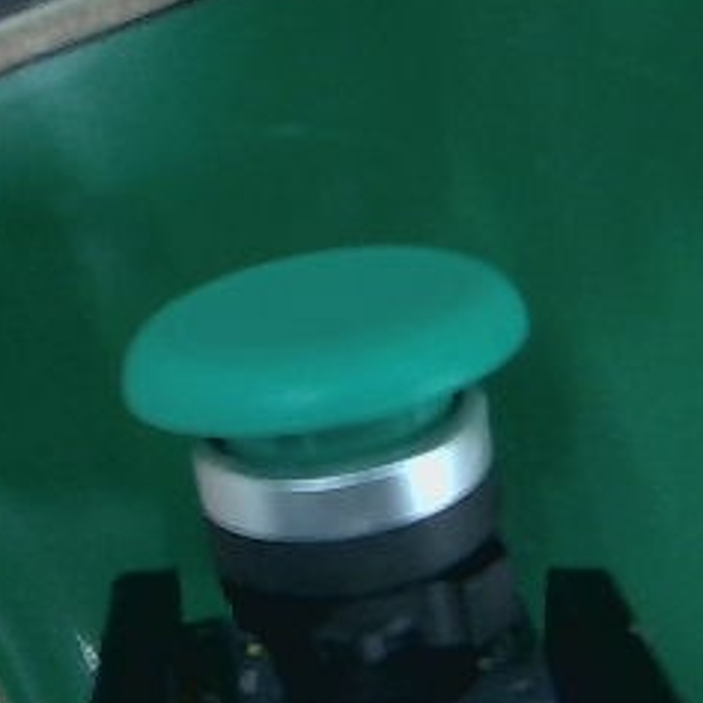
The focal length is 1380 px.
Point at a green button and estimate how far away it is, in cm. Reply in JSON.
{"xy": [358, 338], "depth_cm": 12.9}
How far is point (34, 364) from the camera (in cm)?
16.9
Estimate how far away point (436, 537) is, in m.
0.12
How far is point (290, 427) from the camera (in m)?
0.12
